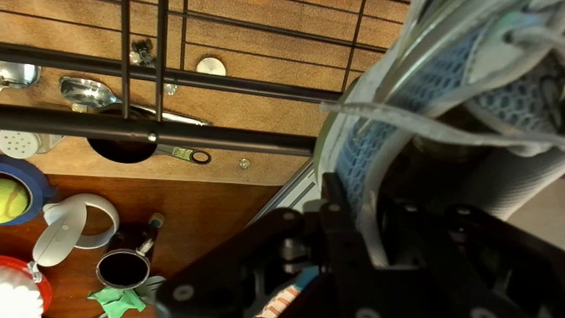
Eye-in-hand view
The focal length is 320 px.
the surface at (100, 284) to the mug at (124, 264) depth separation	8 centimetres
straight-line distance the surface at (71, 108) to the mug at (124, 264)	25 centimetres
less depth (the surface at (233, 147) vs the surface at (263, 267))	the surface at (263, 267)
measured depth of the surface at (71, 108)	46 centimetres
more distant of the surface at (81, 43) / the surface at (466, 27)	the surface at (81, 43)
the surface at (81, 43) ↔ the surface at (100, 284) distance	41 centimetres
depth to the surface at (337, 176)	16 centimetres
